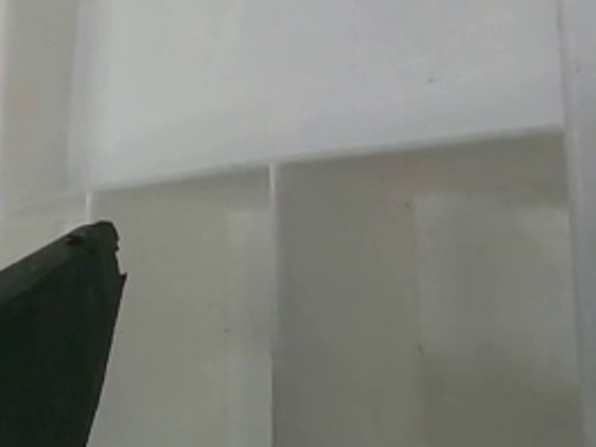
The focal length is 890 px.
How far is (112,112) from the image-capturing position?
250 mm

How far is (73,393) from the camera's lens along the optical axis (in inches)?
5.37

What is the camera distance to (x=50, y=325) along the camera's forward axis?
0.13 metres

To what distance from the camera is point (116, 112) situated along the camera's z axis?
0.817ft

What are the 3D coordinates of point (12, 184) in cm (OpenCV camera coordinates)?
(-7.6, -1.1, 24.9)

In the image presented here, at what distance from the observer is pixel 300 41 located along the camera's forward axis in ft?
0.70

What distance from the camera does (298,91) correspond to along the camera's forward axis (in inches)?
8.38

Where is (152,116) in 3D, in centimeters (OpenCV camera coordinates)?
(-3.8, -2.9, 24.1)

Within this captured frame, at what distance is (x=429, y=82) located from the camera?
0.19 metres

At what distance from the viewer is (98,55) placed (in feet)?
0.83

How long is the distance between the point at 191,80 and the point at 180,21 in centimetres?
1.7

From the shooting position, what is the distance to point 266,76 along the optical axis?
0.718 feet

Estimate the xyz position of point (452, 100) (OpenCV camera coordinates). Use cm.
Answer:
(3.3, -2.6, 18.9)
